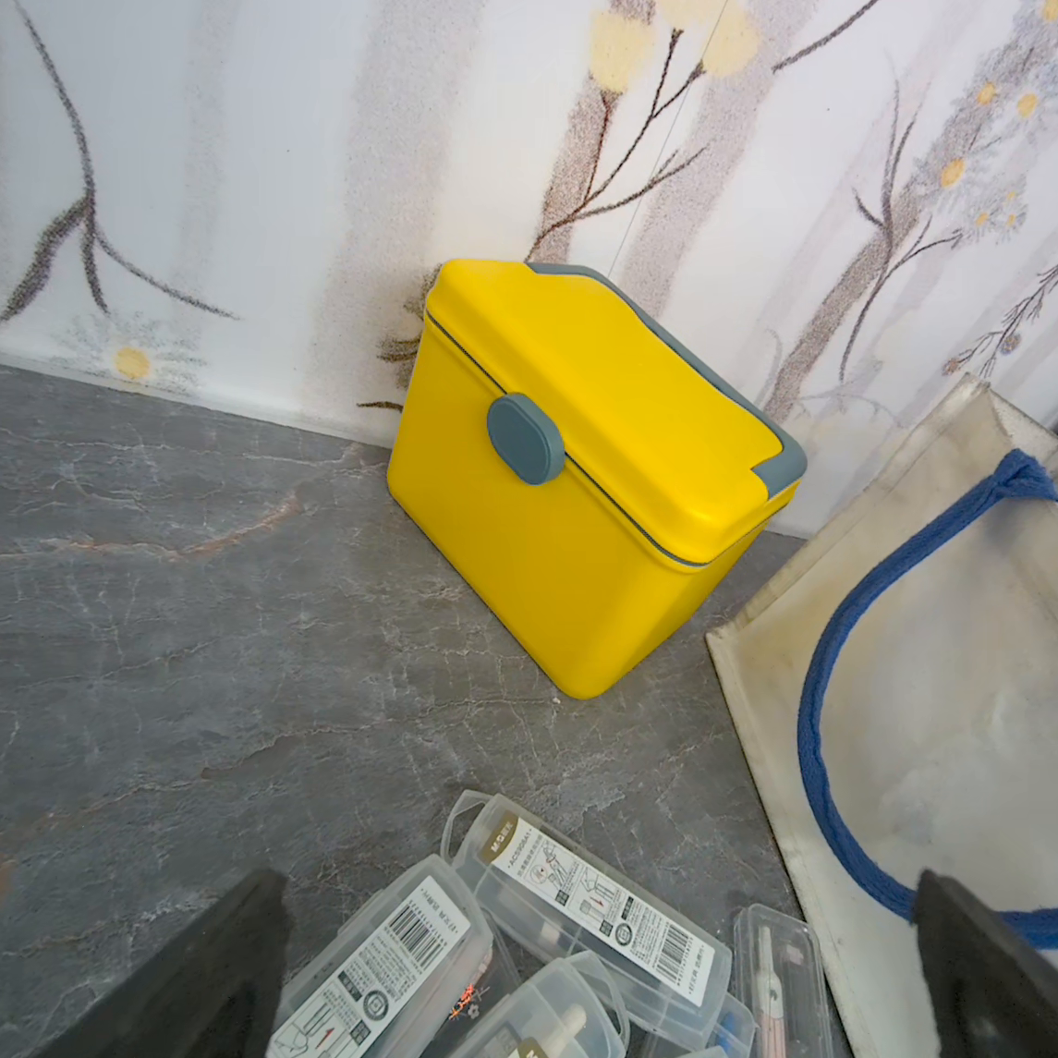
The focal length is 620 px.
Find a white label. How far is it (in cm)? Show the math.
Position in the image: (348, 1010)
Opposite edges: (328, 978), (385, 1027)
Size in the image = √((385 - 328)² + (1027 - 978)²) = 75 px
True size ≈ 2.3 cm
Depth = focal length · true size / size in the image = 620 · 2.3 / 75 = 19.0 cm
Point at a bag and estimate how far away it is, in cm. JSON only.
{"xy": [1039, 752], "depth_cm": 24.6}
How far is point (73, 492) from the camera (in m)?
0.308
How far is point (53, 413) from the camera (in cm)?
33.2
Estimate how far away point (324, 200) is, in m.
0.369
